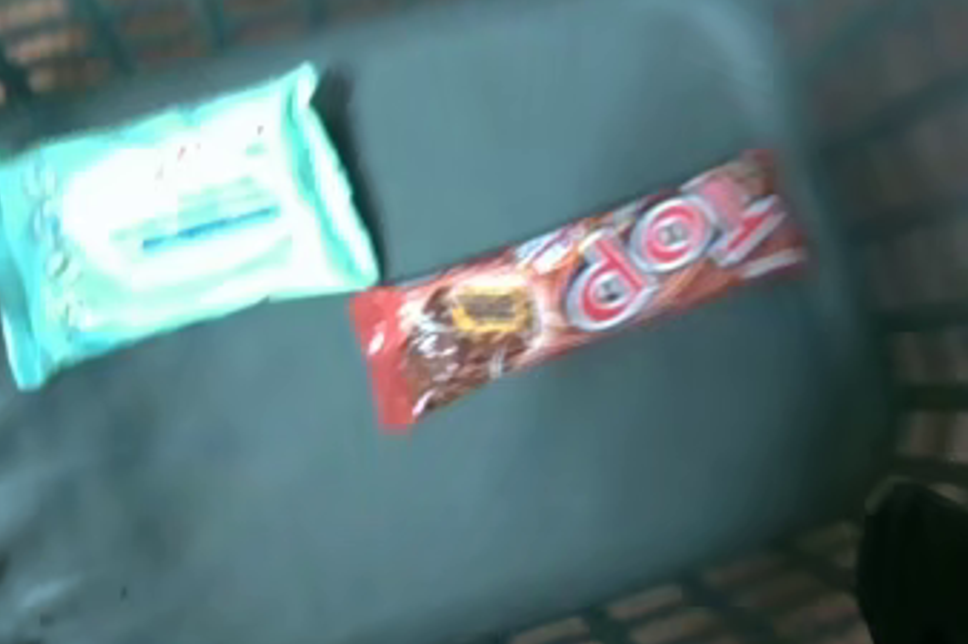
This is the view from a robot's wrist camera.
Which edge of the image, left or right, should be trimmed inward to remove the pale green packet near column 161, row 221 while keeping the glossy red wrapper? left
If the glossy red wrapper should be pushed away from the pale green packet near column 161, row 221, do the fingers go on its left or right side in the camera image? left
